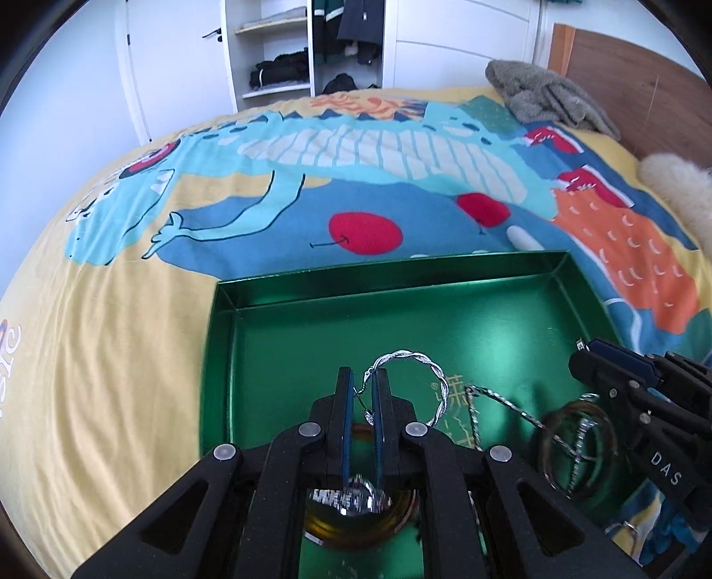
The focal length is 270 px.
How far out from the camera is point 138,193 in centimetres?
33.6

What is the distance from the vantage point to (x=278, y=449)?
0.070m

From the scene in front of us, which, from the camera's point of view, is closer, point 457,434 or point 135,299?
point 457,434

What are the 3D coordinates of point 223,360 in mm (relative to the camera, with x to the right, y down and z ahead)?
(-91, 37, 161)

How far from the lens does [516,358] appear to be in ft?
0.580

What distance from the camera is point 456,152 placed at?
0.363 metres

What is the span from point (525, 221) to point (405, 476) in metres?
0.271

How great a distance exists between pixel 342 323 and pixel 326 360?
3.0 centimetres

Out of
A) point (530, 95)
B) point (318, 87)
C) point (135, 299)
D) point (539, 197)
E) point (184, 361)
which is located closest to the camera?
point (184, 361)

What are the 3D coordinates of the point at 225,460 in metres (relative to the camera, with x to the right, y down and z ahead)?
(-0.040, 0.046, 0.063)

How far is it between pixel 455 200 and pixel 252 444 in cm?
28.9

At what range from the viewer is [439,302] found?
0.667ft

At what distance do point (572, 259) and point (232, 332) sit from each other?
0.967 feet

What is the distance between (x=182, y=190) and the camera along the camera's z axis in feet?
1.036

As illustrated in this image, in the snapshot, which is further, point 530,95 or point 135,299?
point 530,95

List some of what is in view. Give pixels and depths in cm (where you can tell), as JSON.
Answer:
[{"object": "green tray", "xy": [445, 321], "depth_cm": 19.5}, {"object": "twisted silver hoop earring", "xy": [416, 377]}, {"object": "open wardrobe", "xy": [311, 48]}]

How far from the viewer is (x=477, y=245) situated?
235 millimetres

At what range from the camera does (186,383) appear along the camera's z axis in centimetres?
15.8
